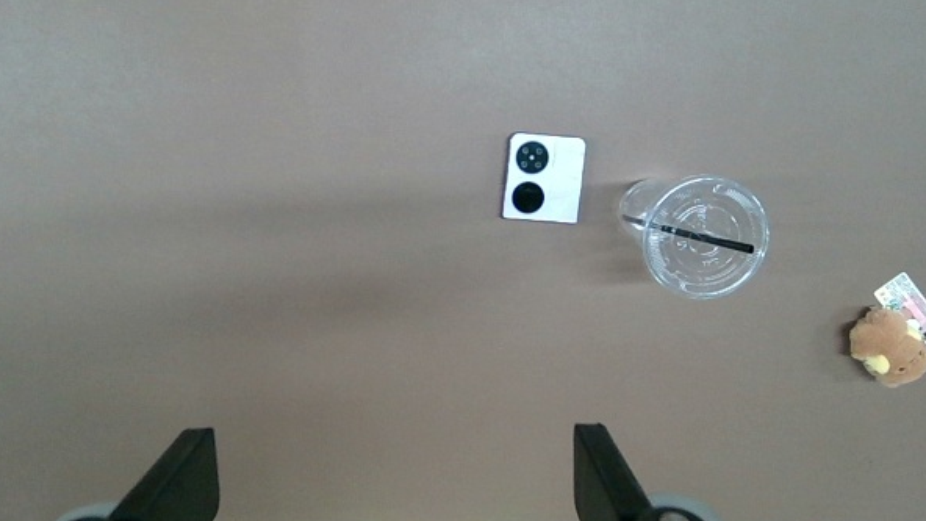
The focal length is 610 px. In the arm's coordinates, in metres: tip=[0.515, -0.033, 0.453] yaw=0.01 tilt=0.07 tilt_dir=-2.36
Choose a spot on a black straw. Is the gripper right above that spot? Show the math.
Black straw: pixel (703, 237)
Spot straight below the gripper: (442, 200)
Offset right in the picture ≈ 0.209 m
Offset up in the picture ≈ -0.012 m
Picture right, in the arm's axes = (cos(yaw), sin(yaw)) = (cos(0.01), sin(0.01)) = (1.000, 0.010)
Picture up, in the arm's axes = (-sin(yaw), cos(yaw)) = (-0.010, 1.000)
Move = offset right * picture right + offset up * picture up = 0.209 * (1.000, 0.010) + (-0.012) * (-0.010, 1.000) = (0.209, -0.010) m
Goal = tip + move = (0.515, -0.033) + (0.209, -0.010) = (0.724, -0.043) m
Distance to move = sqrt(0.209^2 + (-0.010)^2) = 0.209 m
Lined up (within 0.02 m)? 0.209 >= 0.02, so no
